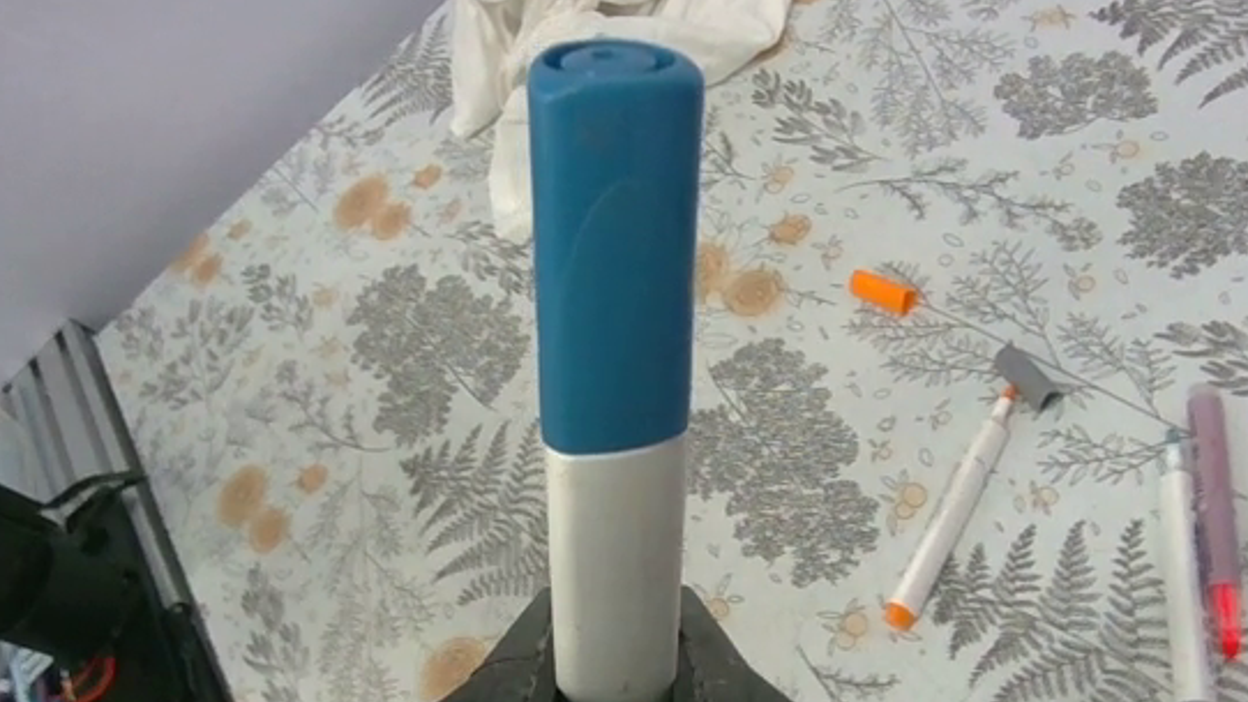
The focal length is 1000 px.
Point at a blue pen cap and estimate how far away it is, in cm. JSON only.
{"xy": [610, 91], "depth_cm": 7.7}
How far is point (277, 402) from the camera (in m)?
0.63
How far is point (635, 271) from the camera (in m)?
0.09
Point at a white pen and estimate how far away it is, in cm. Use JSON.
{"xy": [1193, 691], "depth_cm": 33.2}
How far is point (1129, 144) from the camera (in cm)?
44.3
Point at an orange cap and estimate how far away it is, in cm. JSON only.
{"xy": [875, 289], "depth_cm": 46.0}
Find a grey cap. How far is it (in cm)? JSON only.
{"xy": [1018, 368], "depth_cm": 41.4}
